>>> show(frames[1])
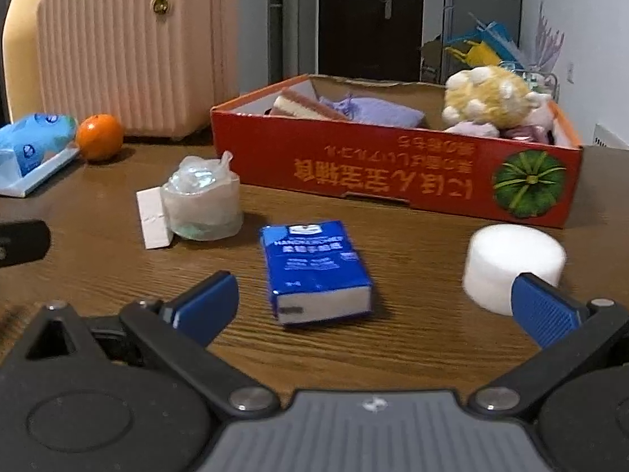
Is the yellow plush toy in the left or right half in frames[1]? right
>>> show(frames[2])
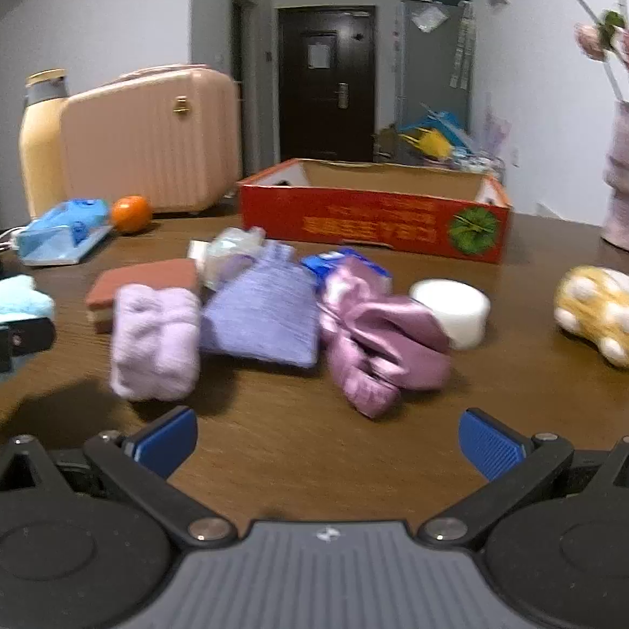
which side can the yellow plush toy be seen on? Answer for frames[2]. right
